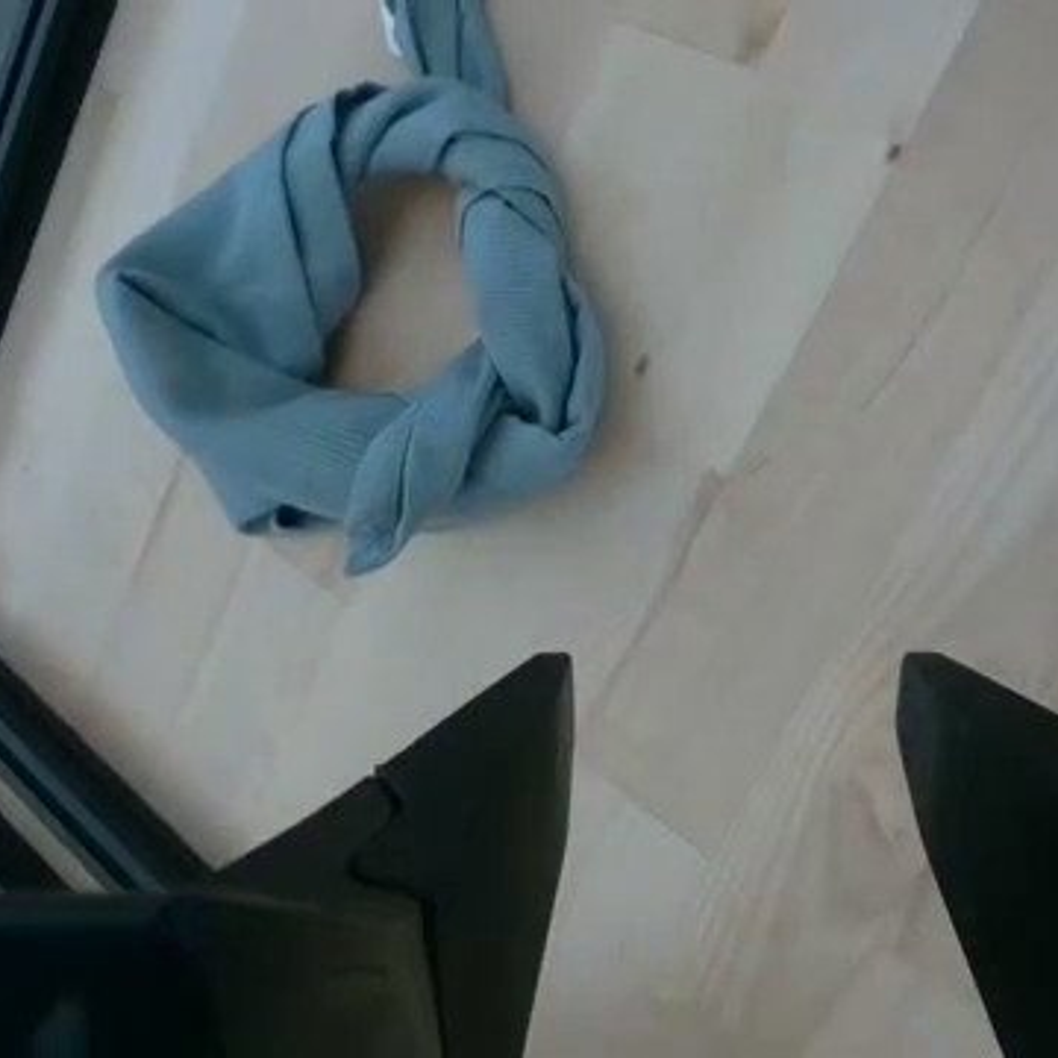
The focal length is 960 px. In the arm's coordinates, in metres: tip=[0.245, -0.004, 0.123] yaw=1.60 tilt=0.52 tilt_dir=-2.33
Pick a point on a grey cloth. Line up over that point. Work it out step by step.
Grey cloth: pixel (233, 283)
Going straight down, the gripper lands at: (904, 620)
Offset right in the image ≈ -0.198 m
Offset up in the image ≈ 0.099 m
Image right, in the arm's axes = (cos(yaw), sin(yaw)) = (cos(1.60), sin(1.60)) = (-0.029, 1.000)
Image up, in the arm's axes = (-sin(yaw), cos(yaw)) = (-1.000, -0.029)
Move = offset right × image right + offset up × image up = -0.198 × (-0.029, 1.000) + 0.099 × (-1.000, -0.029) = (-0.093, -0.201) m
New position = tip + move = (0.245, -0.004) + (-0.093, -0.201) = (0.152, -0.205) m
Distance to move = √((-0.093)² + (-0.201)²) = 0.221 m
Lined up before the move (within 0.02 m)? 0.221 ≥ 0.02, so no
